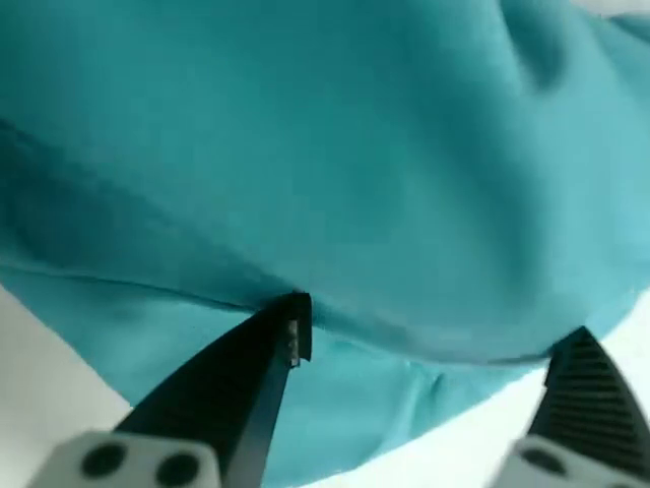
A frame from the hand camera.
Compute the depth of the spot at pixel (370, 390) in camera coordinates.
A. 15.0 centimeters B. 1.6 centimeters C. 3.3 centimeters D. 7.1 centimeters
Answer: A
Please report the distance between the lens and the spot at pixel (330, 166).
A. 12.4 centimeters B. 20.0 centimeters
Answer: A
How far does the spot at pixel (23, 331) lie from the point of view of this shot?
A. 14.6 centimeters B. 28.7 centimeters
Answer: A
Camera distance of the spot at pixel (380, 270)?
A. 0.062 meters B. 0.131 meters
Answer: B
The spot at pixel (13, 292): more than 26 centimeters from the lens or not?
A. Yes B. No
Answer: B
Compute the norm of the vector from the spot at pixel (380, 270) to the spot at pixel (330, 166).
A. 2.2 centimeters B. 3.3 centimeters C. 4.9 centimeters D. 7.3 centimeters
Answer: B
